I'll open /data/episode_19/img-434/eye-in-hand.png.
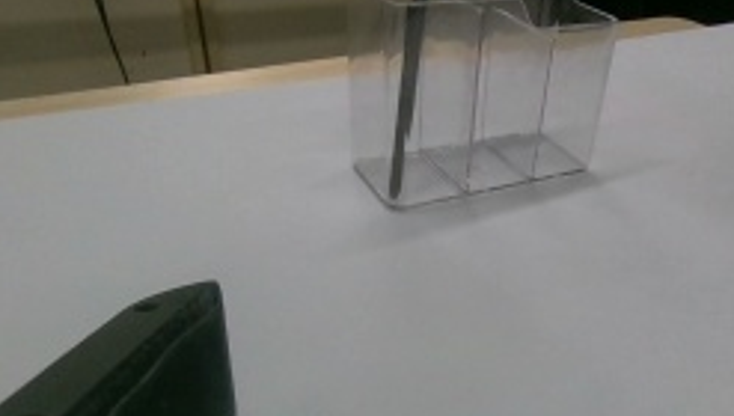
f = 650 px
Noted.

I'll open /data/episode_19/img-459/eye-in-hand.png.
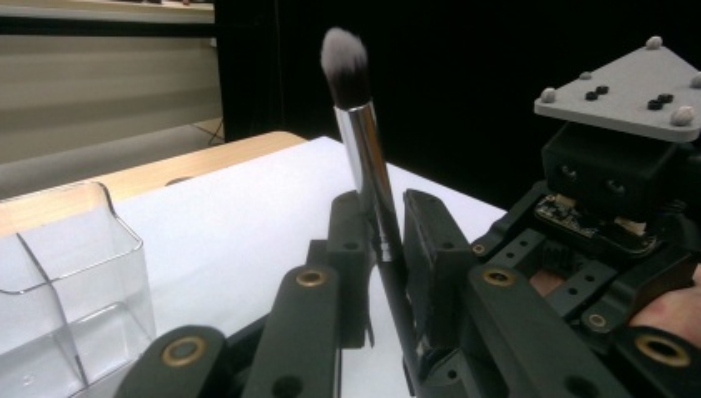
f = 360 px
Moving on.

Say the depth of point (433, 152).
roughly 105.2 centimetres
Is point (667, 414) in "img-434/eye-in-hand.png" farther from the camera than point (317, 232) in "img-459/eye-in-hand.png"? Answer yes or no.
no
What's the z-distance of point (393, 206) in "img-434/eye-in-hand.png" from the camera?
roughly 32.5 centimetres
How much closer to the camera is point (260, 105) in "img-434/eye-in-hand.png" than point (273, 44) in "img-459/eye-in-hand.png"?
89.6 centimetres
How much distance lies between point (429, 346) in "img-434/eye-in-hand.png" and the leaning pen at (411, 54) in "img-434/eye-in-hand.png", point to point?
roughly 12.5 centimetres
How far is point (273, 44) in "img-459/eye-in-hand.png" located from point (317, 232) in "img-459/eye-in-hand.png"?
roughly 116.0 centimetres
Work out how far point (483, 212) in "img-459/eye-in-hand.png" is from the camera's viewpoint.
roughly 46.9 centimetres
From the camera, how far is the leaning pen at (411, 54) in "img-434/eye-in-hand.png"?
roughly 28.4 centimetres
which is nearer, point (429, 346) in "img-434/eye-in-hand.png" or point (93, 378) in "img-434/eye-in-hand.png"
point (93, 378) in "img-434/eye-in-hand.png"
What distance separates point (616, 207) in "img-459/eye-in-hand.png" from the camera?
roughly 14.6 centimetres
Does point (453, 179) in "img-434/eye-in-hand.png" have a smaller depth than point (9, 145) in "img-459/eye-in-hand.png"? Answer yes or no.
yes
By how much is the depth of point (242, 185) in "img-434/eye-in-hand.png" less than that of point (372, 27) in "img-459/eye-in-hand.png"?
70.7 centimetres
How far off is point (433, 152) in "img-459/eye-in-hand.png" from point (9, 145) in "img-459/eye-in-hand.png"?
roughly 134.8 centimetres
